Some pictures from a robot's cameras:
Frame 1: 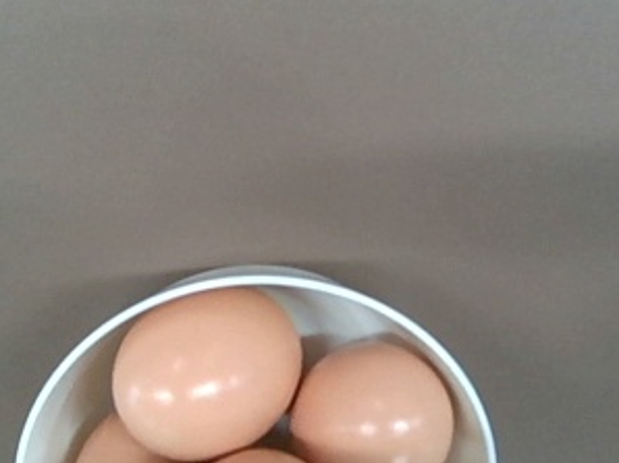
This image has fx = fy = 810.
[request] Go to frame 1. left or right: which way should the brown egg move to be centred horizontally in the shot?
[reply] right
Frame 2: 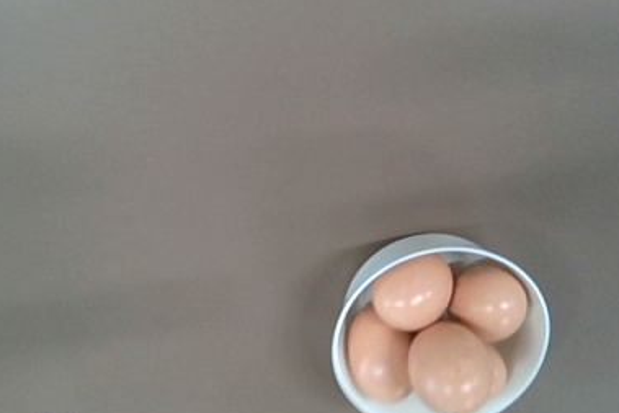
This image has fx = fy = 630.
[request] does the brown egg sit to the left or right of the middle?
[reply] right
